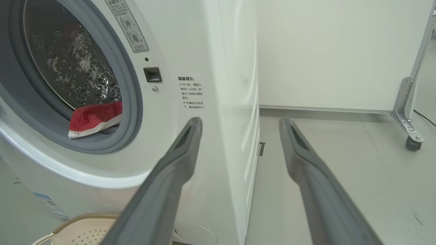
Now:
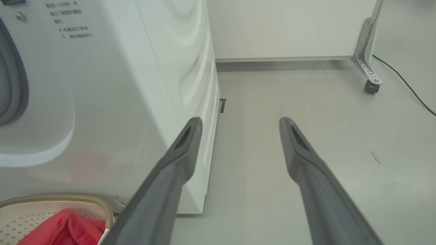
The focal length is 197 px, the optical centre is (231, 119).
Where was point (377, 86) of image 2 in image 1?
[419, 143]
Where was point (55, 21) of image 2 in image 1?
[183, 97]
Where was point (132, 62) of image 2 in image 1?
[223, 125]
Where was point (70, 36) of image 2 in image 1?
[189, 106]
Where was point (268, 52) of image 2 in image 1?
[307, 103]
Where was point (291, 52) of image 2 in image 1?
[329, 104]
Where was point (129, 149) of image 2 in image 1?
[199, 185]
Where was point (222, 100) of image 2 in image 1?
[262, 144]
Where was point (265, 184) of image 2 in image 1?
[303, 232]
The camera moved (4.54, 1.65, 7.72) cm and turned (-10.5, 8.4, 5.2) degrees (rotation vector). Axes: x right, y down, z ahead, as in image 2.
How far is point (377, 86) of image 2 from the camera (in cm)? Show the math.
Match in image 1: (419, 143)
Lens distortion: too large to triangulate
Depth ≈ 71.2 cm
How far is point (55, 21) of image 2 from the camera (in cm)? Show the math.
Match in image 1: (183, 97)
Lens distortion: too large to triangulate
Depth ≈ 16.4 cm
